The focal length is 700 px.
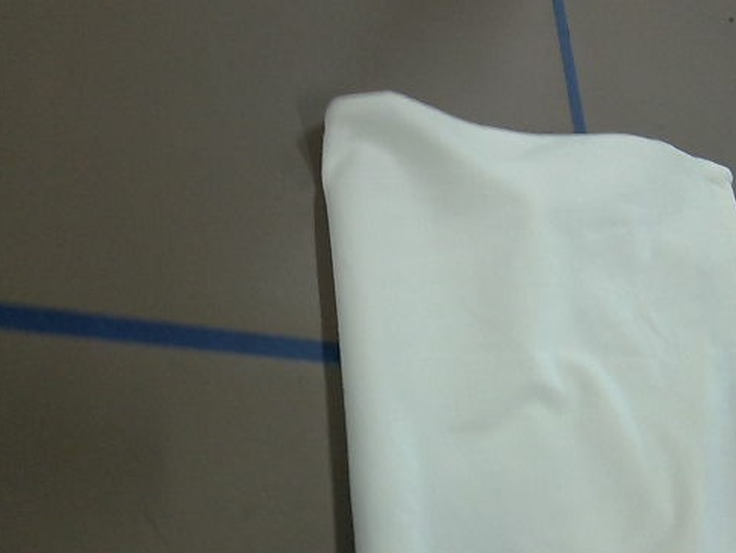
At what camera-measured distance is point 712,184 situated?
470mm

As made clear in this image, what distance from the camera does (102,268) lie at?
258 millimetres

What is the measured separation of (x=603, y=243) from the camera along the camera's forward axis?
393 mm

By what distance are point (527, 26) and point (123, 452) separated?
336 millimetres

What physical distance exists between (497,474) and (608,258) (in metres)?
0.149

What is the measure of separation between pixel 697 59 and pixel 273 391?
0.424m

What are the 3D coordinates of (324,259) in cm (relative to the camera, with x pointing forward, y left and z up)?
(30.2, 1.8, 0.7)

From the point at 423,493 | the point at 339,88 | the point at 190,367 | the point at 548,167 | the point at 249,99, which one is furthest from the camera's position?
the point at 548,167

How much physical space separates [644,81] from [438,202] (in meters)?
0.223

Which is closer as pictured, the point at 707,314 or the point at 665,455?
the point at 665,455

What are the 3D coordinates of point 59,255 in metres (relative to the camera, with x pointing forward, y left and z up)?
(0.252, 0.109, 0.007)

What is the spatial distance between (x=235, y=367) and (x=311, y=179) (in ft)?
0.304

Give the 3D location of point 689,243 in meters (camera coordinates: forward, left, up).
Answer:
(0.434, -0.199, 0.021)

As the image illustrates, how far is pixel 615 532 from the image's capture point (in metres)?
0.326

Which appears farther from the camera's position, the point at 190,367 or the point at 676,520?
the point at 676,520

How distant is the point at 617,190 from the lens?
415 millimetres

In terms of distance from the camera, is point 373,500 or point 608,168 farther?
point 608,168

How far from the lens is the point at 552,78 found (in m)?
0.424

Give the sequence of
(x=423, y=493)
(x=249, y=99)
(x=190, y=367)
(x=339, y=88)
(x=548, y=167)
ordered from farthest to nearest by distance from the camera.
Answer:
(x=548, y=167) → (x=339, y=88) → (x=249, y=99) → (x=423, y=493) → (x=190, y=367)

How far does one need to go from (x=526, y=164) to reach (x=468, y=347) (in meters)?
0.117

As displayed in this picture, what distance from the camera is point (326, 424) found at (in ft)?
0.910

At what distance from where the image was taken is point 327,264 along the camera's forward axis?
0.989ft

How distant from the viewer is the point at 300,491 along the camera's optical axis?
26.3 centimetres
